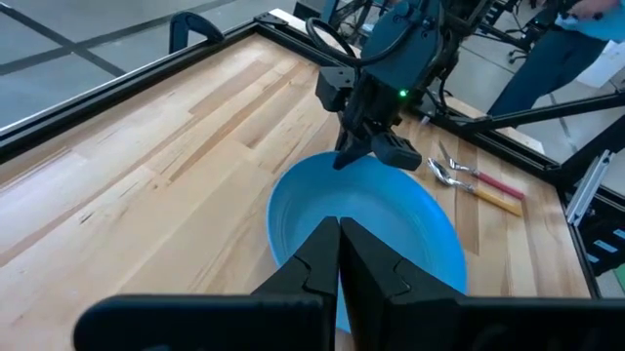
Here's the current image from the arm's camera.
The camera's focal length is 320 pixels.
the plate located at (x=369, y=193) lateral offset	right by 7 cm
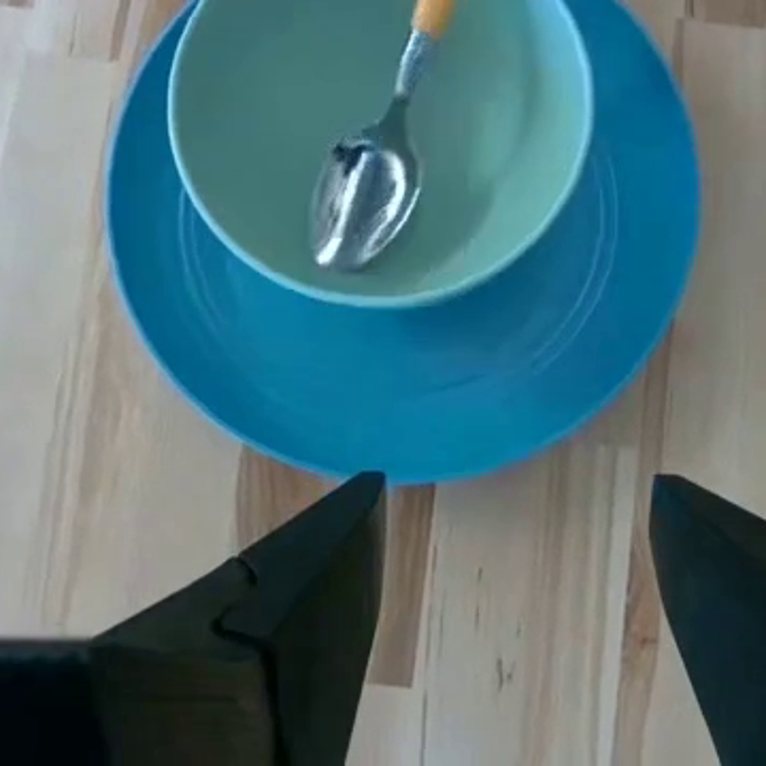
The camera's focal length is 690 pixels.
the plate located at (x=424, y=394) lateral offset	left by 3 cm
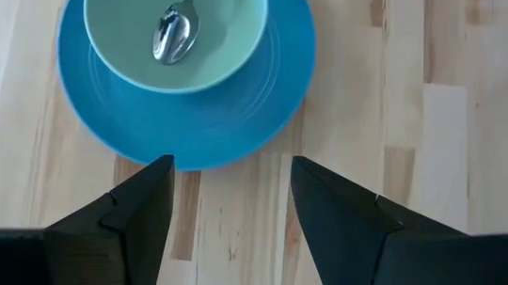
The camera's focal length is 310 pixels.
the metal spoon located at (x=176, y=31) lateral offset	left by 4 cm
